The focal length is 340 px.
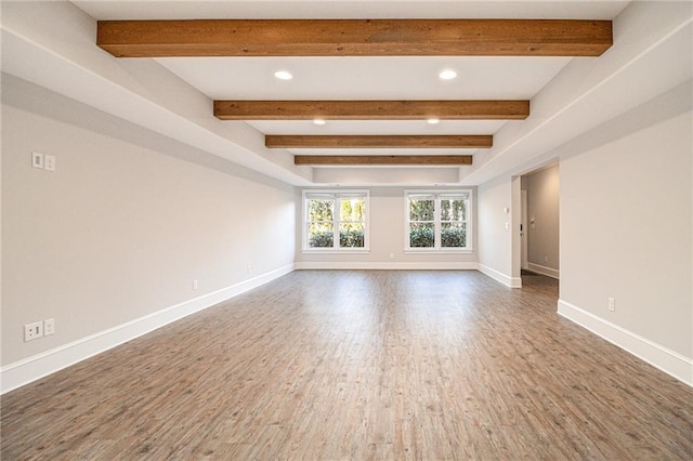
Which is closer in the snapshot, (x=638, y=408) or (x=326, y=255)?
(x=638, y=408)

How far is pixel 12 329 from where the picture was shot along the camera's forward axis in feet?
8.11

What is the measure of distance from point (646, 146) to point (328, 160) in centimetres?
520

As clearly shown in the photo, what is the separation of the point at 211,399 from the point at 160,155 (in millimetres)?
2987

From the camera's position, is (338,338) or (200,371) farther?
(338,338)

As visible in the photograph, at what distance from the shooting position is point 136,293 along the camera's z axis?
3705 millimetres

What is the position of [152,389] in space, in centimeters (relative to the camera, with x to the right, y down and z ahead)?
(-142, 116, 251)

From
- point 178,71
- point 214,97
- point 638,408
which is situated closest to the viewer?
point 638,408

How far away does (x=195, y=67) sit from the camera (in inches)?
128

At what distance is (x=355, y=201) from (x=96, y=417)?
302 inches

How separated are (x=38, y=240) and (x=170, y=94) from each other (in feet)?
5.56

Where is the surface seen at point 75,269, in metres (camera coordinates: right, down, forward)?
(-2.36, 0.34, 2.98)

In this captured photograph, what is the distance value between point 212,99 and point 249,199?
2.56 metres

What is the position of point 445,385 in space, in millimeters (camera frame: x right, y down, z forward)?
(733, 1149, 2531)

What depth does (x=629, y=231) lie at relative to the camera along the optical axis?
3.25 m

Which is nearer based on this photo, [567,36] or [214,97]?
[567,36]

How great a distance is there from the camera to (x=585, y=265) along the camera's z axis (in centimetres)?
402

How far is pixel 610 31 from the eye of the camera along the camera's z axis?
8.02 ft

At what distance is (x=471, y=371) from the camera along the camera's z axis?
109 inches

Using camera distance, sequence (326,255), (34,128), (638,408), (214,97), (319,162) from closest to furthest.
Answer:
(638,408) < (34,128) < (214,97) < (319,162) < (326,255)

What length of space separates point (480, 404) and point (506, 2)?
264 centimetres

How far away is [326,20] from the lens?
7.93 feet

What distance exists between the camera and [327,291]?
20.4 ft
